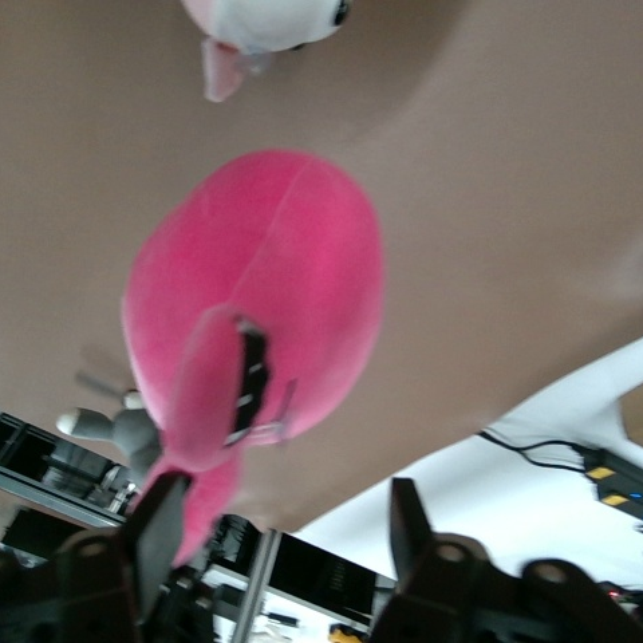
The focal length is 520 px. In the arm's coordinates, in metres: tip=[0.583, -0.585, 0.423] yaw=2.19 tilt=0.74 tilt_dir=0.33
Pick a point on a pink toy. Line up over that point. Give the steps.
Pink toy: pixel (252, 302)
Going straight down, the gripper lands at: (335, 356)
Gap right in the picture ≈ -0.031 m
Gap up in the picture ≈ 0.027 m
Picture right, in the arm's axes = (cos(yaw), sin(yaw)) = (cos(2.19), sin(2.19)) = (-0.580, 0.814)
Picture up, in the arm's axes = (-sin(yaw), cos(yaw)) = (-0.814, -0.580)
Move = gap right * picture right + gap up * picture up = -0.031 * (-0.580, 0.814) + 0.027 * (-0.814, -0.580) = (-0.004, -0.041) m
Target = tip + move = (0.583, -0.585) + (-0.004, -0.041) = (0.579, -0.626) m
Length of the move = sqrt((-0.004)^2 + (-0.041)^2) = 0.041 m
Lined up before the move (within 0.02 m)? 0.041 >= 0.02, so no
